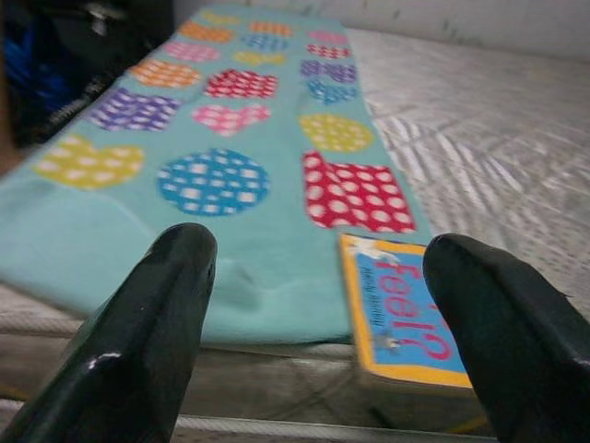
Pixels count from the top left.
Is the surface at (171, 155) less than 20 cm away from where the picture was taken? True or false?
false

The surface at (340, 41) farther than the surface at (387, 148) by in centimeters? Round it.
Close to 52 cm.

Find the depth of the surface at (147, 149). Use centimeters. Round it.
Roughly 49 cm.

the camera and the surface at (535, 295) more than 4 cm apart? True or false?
true

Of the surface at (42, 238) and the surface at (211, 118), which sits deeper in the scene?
The surface at (211, 118), it's more distant.

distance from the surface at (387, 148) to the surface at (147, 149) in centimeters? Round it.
They're about 36 cm apart.

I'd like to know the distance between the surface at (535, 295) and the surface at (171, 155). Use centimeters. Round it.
That's roughly 47 cm.

